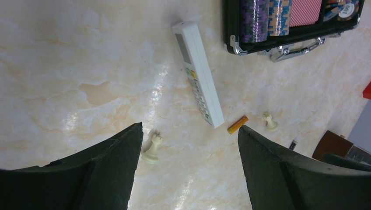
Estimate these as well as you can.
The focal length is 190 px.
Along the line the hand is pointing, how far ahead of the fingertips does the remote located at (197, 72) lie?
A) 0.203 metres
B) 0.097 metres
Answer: B
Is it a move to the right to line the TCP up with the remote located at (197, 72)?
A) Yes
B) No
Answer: A
